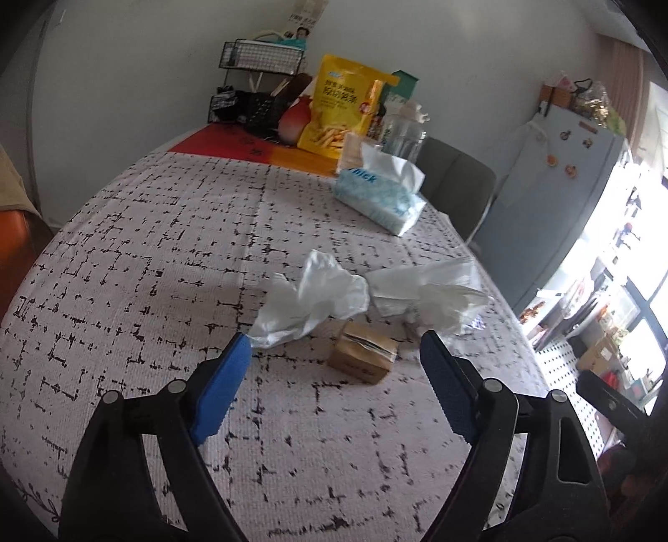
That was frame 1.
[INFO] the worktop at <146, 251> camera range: 217 millimeters.
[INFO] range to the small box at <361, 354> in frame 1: 181 millimeters.
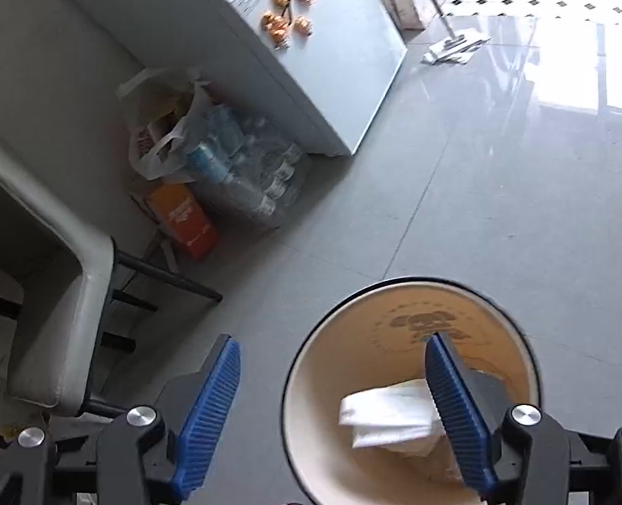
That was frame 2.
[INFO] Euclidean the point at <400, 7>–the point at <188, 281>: 1091 millimeters.
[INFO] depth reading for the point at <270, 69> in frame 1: 604 millimeters.
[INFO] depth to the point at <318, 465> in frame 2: 357 millimeters.
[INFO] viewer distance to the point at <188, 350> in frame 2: 1070 millimeters.
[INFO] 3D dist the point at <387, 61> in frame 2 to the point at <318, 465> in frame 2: 1068 millimeters.
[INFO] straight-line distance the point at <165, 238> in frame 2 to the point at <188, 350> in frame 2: 425 millimeters.
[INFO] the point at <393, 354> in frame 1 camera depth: 189 millimeters.
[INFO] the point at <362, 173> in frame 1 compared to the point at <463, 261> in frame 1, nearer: The point at <463, 261> in frame 1.
